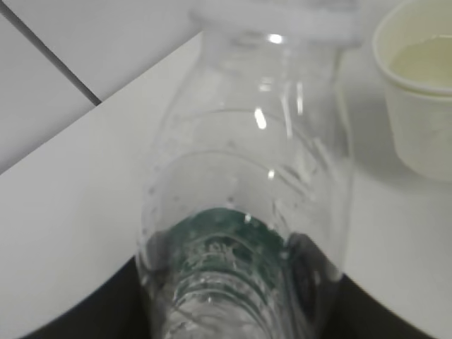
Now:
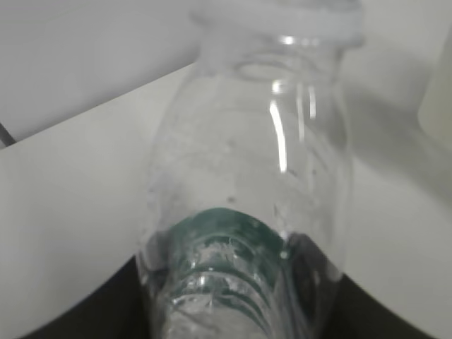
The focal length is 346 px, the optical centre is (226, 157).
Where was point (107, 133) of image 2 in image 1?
[159, 90]
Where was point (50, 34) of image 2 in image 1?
[104, 22]
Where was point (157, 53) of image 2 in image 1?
[188, 18]
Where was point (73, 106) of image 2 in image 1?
[133, 75]
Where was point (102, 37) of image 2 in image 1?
[142, 15]
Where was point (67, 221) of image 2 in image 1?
[139, 156]
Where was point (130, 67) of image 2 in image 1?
[169, 35]
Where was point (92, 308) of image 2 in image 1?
on the gripper
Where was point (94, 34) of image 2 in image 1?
[135, 14]
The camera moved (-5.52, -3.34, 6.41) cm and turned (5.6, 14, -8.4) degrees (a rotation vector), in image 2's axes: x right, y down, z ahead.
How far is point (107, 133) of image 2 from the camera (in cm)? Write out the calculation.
Same point in image 1: (159, 90)
Lens distortion: small
With the camera's turn undone = (159, 90) rotated by (-5.6, -14, 8.4) degrees = (76, 105)
Shift in x = 76 - 107 = -31 px
Pixels from centre = 76 - 226 = -150 px
Depth = (focal length · move right - pixels from centre · move ahead) / shift = (346 · (-5.52) - (-150) · 6.41) / (-31) = (-1909.92 - (-961.5)) / (-31) = -948.42 / (-31) = 30.6 cm
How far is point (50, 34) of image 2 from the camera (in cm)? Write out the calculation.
Same point in image 1: (104, 22)
Lens distortion: small
With the camera's turn undone = (104, 22) rotated by (-5.6, -14, 8.4) degrees = (27, 22)
Shift in x = 27 - 50 = -23 px
Pixels from centre = 27 - 226 = -199 px
Depth = (focal length · move right - pixels from centre · move ahead) / shift = (346 · (-5.52) - (-199) · 6.41) / (-23) = (-1909.92 - (-1275.59)) / (-23) = -634.33 / (-23) = 27.6 cm
